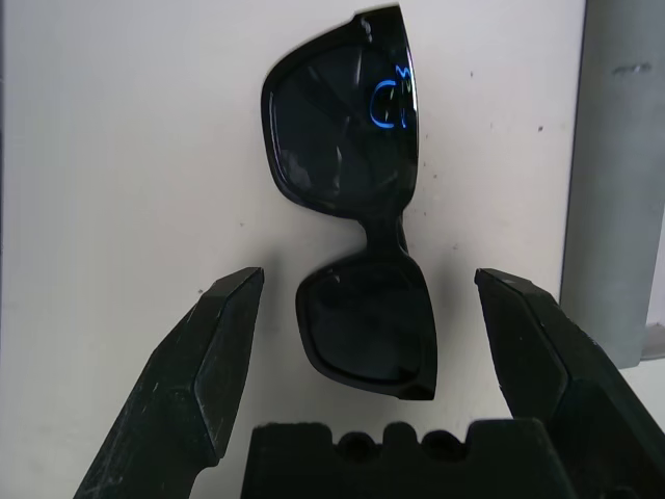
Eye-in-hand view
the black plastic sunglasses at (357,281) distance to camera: 15.1 cm
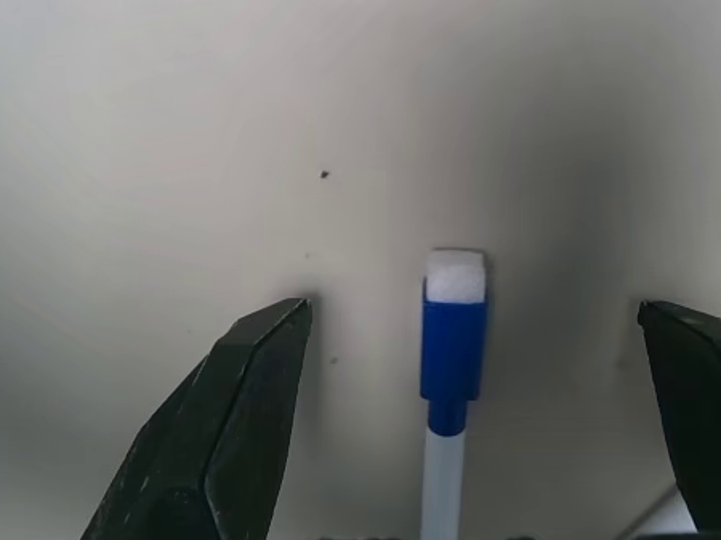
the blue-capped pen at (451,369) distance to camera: 12.6 cm
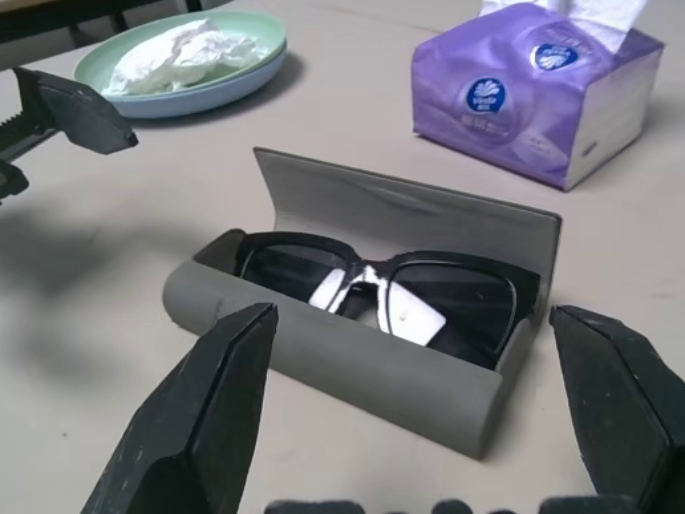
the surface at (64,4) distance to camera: 102.6 cm
